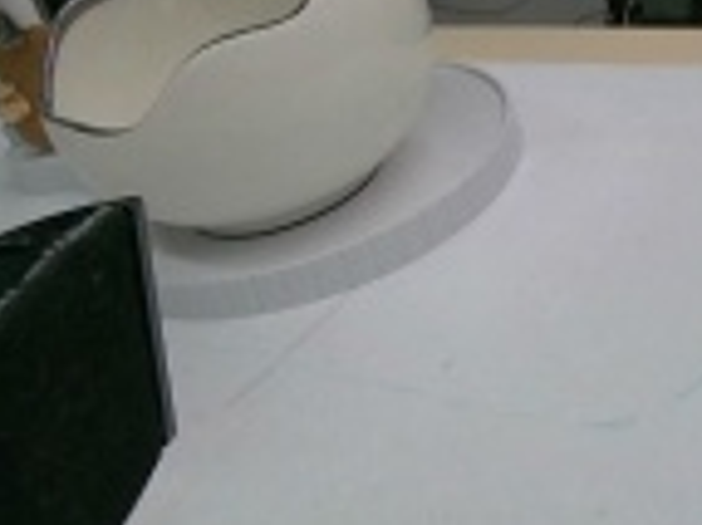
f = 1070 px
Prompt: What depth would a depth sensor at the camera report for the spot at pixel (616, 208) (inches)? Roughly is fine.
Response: ~14 inches

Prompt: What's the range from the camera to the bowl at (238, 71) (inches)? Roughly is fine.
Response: ~13 inches

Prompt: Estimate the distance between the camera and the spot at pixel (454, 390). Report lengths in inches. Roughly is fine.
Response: ~12 inches

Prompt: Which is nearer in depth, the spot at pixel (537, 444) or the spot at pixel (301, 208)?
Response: the spot at pixel (537, 444)

